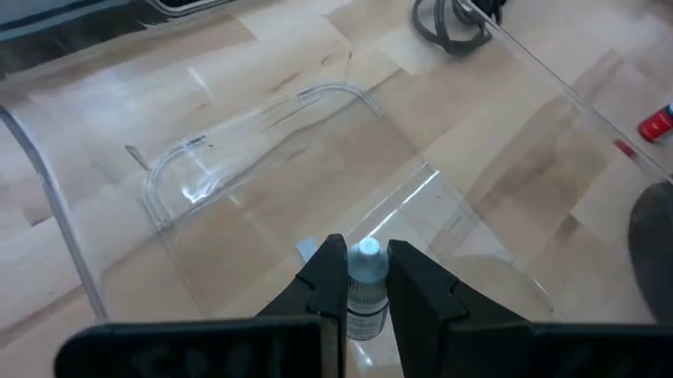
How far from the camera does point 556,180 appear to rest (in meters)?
0.217

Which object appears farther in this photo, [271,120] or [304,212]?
[271,120]

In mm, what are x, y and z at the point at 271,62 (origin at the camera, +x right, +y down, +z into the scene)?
(-44, -85, 222)

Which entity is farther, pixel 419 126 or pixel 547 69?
pixel 547 69

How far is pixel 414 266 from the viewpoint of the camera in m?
0.083

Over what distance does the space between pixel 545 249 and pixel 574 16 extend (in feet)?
0.779

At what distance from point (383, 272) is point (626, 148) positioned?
242mm

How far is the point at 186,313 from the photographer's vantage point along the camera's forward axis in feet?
0.493

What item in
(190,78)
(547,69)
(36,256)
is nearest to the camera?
(36,256)

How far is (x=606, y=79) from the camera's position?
0.882 ft

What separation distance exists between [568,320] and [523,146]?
10.9cm

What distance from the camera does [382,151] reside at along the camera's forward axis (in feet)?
0.672

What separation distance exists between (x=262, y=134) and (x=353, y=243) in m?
0.081

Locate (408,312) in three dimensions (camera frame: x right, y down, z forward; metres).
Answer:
(0.016, 0.028, 0.080)

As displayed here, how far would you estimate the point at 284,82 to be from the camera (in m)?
0.217

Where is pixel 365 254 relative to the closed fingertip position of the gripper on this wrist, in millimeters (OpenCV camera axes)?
(-3, -1, -12)

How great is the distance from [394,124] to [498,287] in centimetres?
11.2

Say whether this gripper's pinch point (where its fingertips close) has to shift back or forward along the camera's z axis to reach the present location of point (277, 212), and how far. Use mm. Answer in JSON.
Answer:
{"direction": "forward", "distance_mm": 68}

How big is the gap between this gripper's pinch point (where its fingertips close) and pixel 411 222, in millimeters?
83

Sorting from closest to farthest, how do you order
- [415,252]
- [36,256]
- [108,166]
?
[415,252] → [36,256] → [108,166]

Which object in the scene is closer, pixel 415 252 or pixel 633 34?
pixel 415 252

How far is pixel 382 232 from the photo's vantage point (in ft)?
0.596

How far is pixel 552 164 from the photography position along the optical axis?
0.728 ft

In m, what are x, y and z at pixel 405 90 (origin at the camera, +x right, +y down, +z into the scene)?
(0.045, -0.069, 0.231)

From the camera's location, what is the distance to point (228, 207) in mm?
174

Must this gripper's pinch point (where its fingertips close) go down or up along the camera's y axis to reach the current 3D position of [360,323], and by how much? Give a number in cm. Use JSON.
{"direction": "down", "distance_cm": 2.4}

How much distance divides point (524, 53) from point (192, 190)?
26.5 cm
